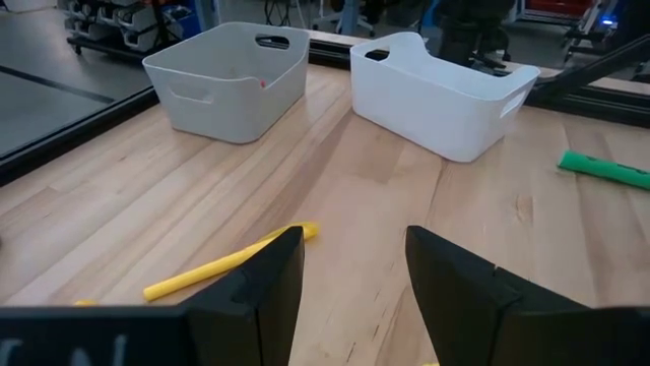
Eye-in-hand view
- Which half of the frame is the worse place to drop a tool that must not touch the yellow marker located at (x=158, y=290), left or right?
- left
- If you stood facing the lens, would the yellow marker located at (x=158, y=290) be on your right compared to the green marker located at (x=576, y=162)?
- yes
